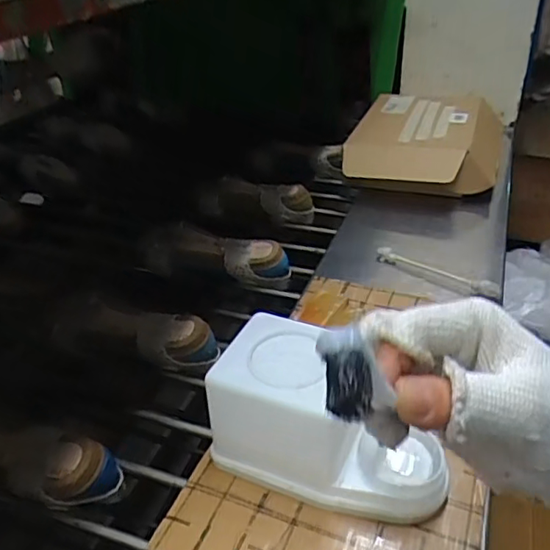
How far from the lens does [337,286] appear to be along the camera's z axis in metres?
0.703

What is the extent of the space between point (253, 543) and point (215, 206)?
0.652 m

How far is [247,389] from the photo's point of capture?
41.3cm

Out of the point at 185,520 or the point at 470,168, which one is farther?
the point at 470,168

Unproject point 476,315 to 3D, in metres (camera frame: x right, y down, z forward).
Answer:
(0.089, 0.018, 0.244)

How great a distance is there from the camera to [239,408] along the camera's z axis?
422 millimetres

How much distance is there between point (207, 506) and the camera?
0.450 m

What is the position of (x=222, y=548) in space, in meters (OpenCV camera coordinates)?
(-0.040, 0.208, 0.419)

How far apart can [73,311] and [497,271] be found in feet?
1.821

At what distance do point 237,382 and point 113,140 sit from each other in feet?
3.257

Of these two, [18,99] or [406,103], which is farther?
[18,99]

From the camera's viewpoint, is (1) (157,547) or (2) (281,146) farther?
(2) (281,146)

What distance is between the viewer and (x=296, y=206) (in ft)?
3.085

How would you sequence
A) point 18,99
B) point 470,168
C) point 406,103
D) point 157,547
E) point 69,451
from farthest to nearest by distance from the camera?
point 18,99
point 406,103
point 470,168
point 69,451
point 157,547

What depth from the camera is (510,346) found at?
24.1cm

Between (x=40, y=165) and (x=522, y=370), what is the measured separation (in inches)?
43.44

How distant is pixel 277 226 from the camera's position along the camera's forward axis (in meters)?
0.967

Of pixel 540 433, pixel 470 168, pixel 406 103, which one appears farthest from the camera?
pixel 406 103

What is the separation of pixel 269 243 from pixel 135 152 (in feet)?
1.913

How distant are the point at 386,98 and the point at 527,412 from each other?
100.4cm

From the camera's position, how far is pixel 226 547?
420 mm

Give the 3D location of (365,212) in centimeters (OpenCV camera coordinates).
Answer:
(14.4, -9.9, 88.4)

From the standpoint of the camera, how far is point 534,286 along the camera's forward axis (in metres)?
1.365
